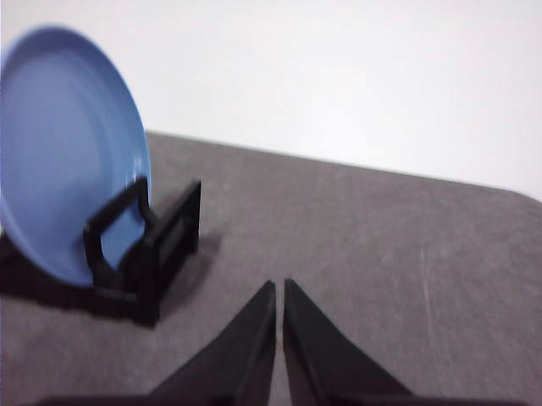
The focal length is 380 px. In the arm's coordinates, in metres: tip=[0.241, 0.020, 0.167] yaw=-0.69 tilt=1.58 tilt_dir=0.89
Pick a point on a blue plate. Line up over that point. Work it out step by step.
Blue plate: at (63, 145)
Where the gripper would land: below the picture
Error right in the picture ~ -0.177 m
Error up in the picture ~ 0.207 m
Picture right, in the arm's axes = (cos(yaw), sin(yaw)) = (cos(-0.69), sin(-0.69)) = (0.771, -0.637)
Picture up, in the arm's axes = (-sin(yaw), cos(yaw)) = (0.637, 0.771)
Move = error right * picture right + error up * picture up = -0.177 * (0.771, -0.637) + 0.207 * (0.637, 0.771) = (-0.005, 0.272) m
Goal = tip + move = (0.241, 0.020) + (-0.005, 0.272) = (0.236, 0.292) m
Length of the move = sqrt((-0.005)**2 + 0.272**2) = 0.272 m
Lined up to begin with (within 0.02 m)? 0.272 >= 0.02, so no
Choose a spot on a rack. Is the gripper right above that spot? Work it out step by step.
Rack: at (152, 245)
Where the gripper would land: below the picture
Error right in the picture ~ -0.086 m
Error up in the picture ~ 0.140 m
Picture right, in the arm's axes = (cos(yaw), sin(yaw)) = (cos(-0.69), sin(-0.69)) = (0.771, -0.637)
Picture up, in the arm's axes = (-sin(yaw), cos(yaw)) = (0.637, 0.771)
Move = error right * picture right + error up * picture up = -0.086 * (0.771, -0.637) + 0.140 * (0.637, 0.771) = (0.023, 0.163) m
Goal = tip + move = (0.241, 0.020) + (0.023, 0.163) = (0.264, 0.183) m
Length of the move = sqrt(0.023**2 + 0.163**2) = 0.165 m
Lined up (within 0.02 m)? 0.165 >= 0.02, so no
